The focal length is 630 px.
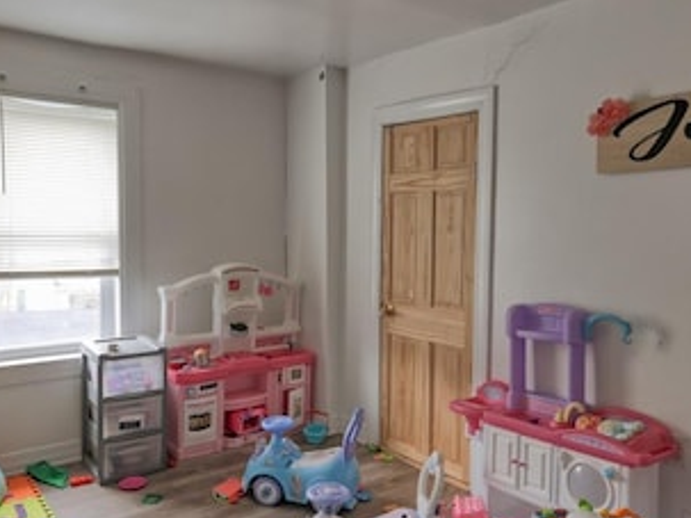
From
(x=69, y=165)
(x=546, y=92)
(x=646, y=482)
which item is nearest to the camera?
(x=646, y=482)

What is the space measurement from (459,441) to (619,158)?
66.5 inches

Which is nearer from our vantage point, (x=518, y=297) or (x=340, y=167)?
(x=518, y=297)

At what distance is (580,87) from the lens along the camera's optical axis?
9.24ft

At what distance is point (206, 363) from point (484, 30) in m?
2.41

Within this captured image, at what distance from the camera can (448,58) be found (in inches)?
133

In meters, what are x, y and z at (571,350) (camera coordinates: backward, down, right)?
(-2.76, 0.40, 0.98)

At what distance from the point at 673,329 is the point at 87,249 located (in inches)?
120

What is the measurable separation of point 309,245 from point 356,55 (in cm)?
125

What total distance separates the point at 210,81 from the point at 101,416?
7.06 feet

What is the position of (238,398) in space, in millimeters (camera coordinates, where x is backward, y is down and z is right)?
(-3904, 864, -665)

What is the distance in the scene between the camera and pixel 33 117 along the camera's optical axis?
349 centimetres

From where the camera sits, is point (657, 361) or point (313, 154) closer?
point (657, 361)

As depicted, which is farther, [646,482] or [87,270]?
[87,270]

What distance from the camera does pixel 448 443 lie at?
3.49 metres

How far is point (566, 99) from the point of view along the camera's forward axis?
2.87 meters

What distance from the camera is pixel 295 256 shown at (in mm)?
4418

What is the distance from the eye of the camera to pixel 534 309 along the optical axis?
2.87 meters

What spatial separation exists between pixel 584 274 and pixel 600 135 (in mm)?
603

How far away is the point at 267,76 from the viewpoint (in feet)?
14.1

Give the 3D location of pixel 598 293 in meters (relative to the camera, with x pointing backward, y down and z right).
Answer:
(-2.75, 0.15, 1.09)

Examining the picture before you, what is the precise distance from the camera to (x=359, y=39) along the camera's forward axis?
3466mm

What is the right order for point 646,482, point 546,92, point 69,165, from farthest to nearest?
point 69,165, point 546,92, point 646,482
